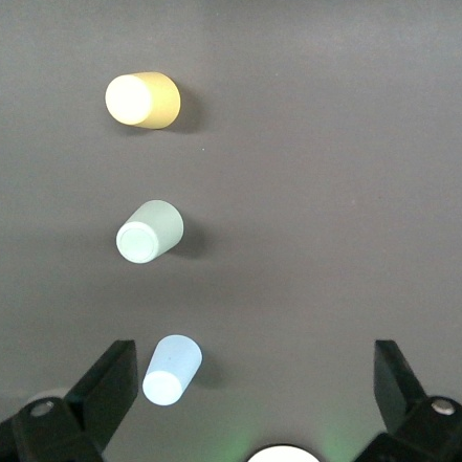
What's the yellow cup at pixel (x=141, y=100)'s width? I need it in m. About 0.064 metres, judging by the image.
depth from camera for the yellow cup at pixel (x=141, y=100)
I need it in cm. Somewhere near 47.1 centimetres.
